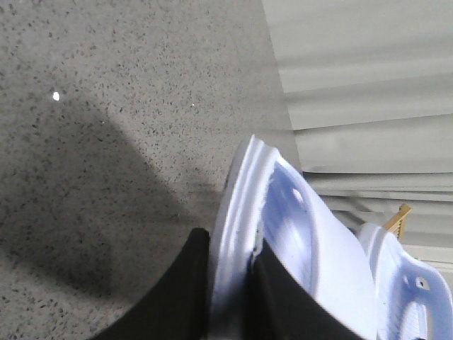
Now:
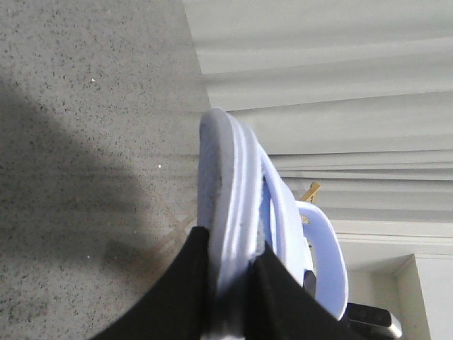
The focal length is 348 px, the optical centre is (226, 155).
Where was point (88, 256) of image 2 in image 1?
hidden
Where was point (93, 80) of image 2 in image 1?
[193, 104]
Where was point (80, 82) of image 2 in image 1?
[183, 107]
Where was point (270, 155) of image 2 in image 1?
[351, 173]
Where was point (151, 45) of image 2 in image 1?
[240, 68]
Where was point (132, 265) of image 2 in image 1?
hidden
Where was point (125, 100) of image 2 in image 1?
[218, 121]
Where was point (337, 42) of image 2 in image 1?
[433, 55]
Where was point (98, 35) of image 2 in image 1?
[197, 63]
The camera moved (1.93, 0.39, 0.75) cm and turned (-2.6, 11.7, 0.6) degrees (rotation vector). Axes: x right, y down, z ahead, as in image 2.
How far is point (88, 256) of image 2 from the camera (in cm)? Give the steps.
In image 1: hidden, so can't triangulate
Depth by eye ≈ 31.5 cm
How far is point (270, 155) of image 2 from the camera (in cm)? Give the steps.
In image 1: (351, 173)
Lens distortion: small
Corrected for the turn = (351, 173) rotated by (2.6, -11.7, -0.6) degrees = (275, 156)
Disparity in x = 275 − 270 = 5 px, too small to triangulate
Depth by eye ≈ 100.0 cm
